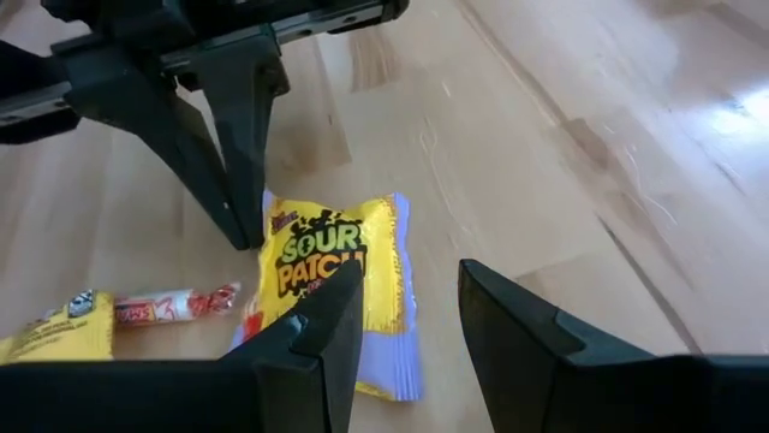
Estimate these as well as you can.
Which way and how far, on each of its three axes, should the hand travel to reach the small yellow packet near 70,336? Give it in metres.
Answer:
0.125 meters left, then 0.037 meters down, then 0.022 meters forward.
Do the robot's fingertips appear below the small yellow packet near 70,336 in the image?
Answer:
No.
